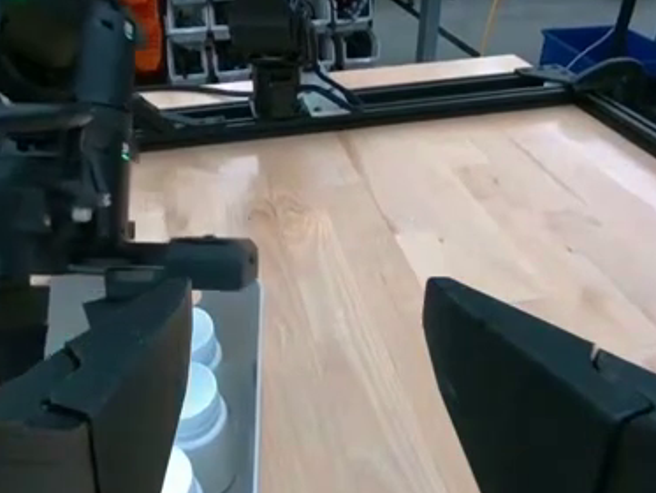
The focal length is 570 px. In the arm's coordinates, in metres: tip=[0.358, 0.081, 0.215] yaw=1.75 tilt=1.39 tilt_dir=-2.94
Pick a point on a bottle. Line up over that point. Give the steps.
Bottle: pixel (203, 437)
Where the gripper would land: below the picture
Gap right in the picture ≈ -0.050 m
Gap up in the picture ≈ 0.091 m
Picture right, in the arm's axes = (cos(yaw), sin(yaw)) = (cos(1.75), sin(1.75)) = (-0.178, 0.984)
Picture up, in the arm's axes = (-sin(yaw), cos(yaw)) = (-0.984, -0.178)
Move = gap right · picture right + gap up · picture up = -0.050 · (-0.178, 0.984) + 0.091 · (-0.984, -0.178) = (-0.081, -0.065) m
Target = tip + move = (0.358, 0.081) + (-0.081, -0.065) = (0.277, 0.016) m
Distance to move = √((-0.081)² + (-0.065)²) = 0.104 m
Lined up to begin with (within 0.02 m)? 0.104 ≥ 0.02, so no
